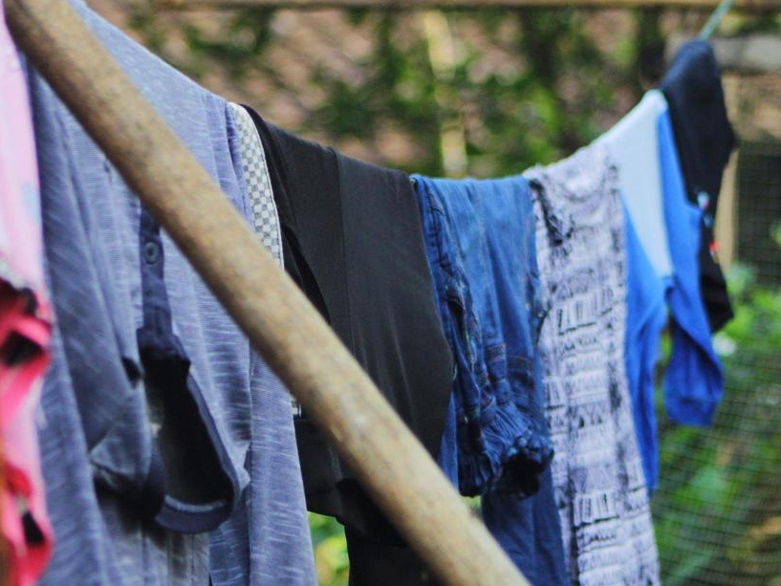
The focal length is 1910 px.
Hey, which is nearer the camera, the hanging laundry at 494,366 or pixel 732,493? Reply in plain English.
Of the hanging laundry at 494,366 and pixel 732,493, the camera is closer to the hanging laundry at 494,366.

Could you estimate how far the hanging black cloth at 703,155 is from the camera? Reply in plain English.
The camera sees the hanging black cloth at 703,155 at a depth of 3.08 m.

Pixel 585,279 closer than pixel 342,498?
No.

